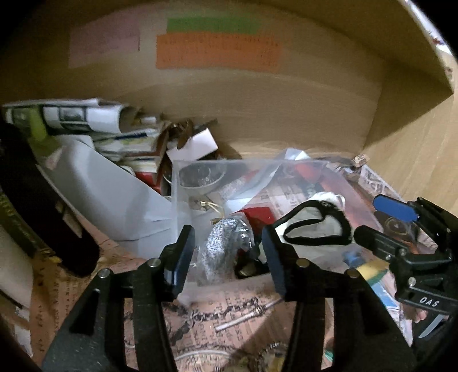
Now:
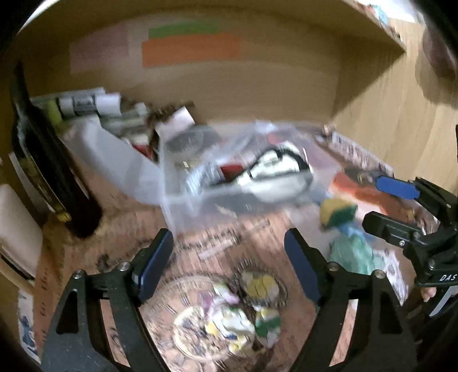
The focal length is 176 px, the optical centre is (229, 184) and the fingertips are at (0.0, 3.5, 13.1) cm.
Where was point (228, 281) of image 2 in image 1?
[249, 360]
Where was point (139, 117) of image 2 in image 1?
[146, 137]
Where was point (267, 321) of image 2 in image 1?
out of view
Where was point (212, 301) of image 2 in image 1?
out of view
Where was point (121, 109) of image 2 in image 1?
[122, 126]
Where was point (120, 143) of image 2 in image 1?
[120, 171]
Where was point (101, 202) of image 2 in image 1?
[98, 241]
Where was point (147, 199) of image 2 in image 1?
[153, 244]
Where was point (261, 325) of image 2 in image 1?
out of view
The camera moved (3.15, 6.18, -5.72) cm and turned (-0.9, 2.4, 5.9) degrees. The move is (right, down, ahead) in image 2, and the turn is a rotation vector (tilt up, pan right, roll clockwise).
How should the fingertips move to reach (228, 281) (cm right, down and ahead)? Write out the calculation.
Same point in image 1: (249, 360)
Lens distortion: too large to triangulate
Depth ≈ 15.5 cm
Right of the camera ≈ 0.0 cm
Down from the camera ≈ 9.5 cm
Offset = (right, down, depth) − fingertips = (0.0, 9.5, 15.5) − (0.0, 3.5, 13.1) = (0.0, 6.0, 2.4) cm
Is that point where the fingertips would close? no
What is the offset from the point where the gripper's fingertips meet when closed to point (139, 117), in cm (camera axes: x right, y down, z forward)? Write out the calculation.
Same point in image 1: (146, 137)
Lens distortion: too large to triangulate
Depth ≈ 24.3 cm
Right of the camera ≈ -14.5 cm
Down from the camera ≈ -10.9 cm
Offset = (right, down, depth) − fingertips = (-14.5, -10.9, 24.3) − (0.0, 3.5, 13.1) = (-14.5, -14.4, 11.2) cm
Is that point where the fingertips would close? no
